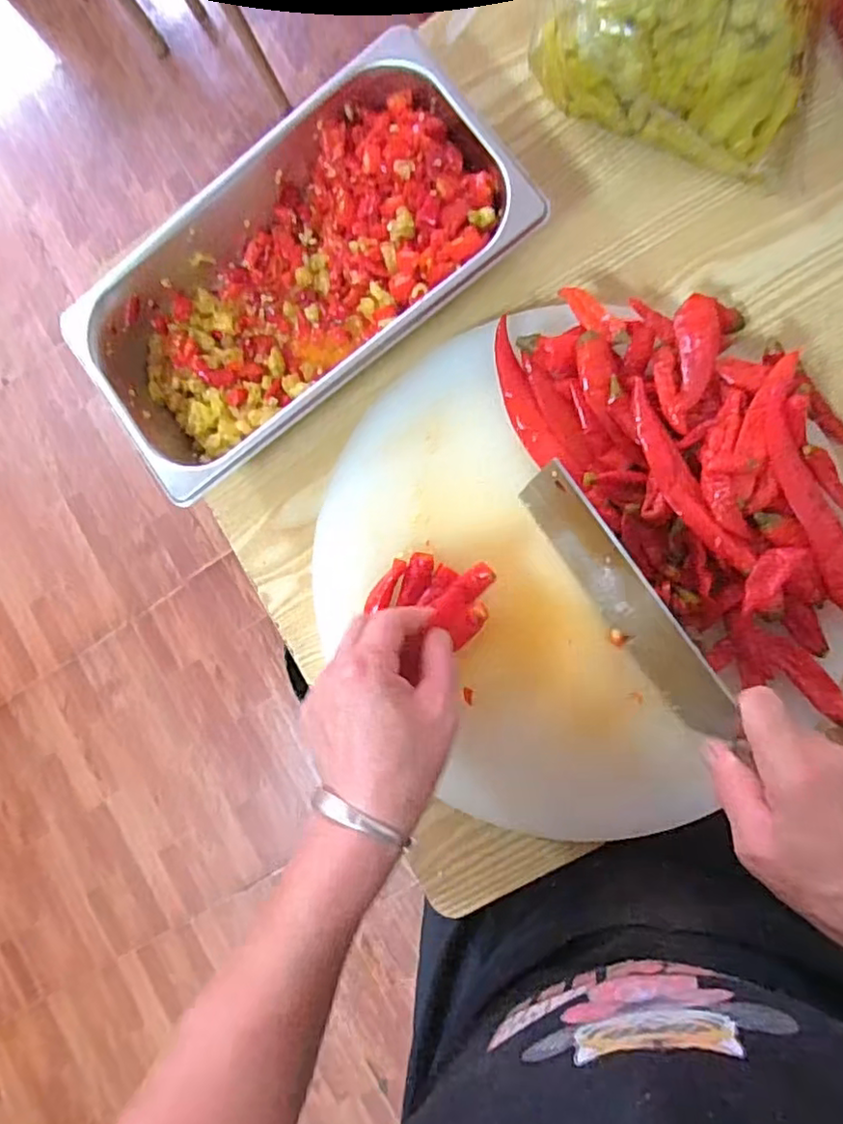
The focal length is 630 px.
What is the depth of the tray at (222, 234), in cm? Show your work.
Endpoints: (116, 417), (483, 123)
Actual size ≈ 34.5 cm
Apparent size = sqrt((483 - 116)^2 + (417 - 123)^2) = 470 px
Distance from the camera = focal length * actual size / apparent size = 630 * 34.5 / 470 = 46.2 cm
